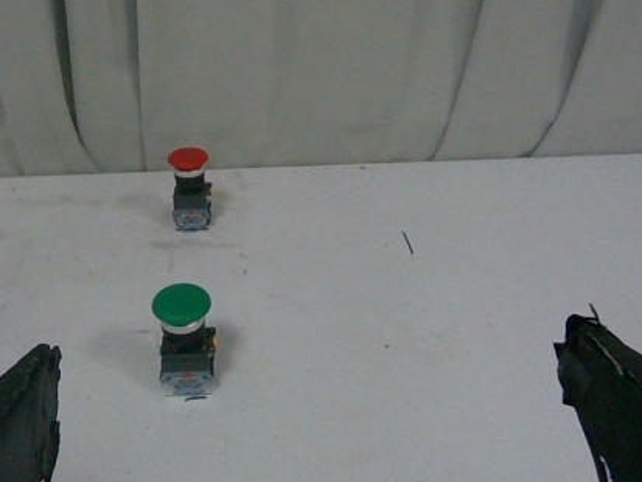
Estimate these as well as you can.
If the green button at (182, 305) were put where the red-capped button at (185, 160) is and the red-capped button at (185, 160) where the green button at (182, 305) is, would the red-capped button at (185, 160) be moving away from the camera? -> no
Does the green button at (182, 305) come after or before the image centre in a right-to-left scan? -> after
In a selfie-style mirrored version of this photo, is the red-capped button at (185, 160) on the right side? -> yes
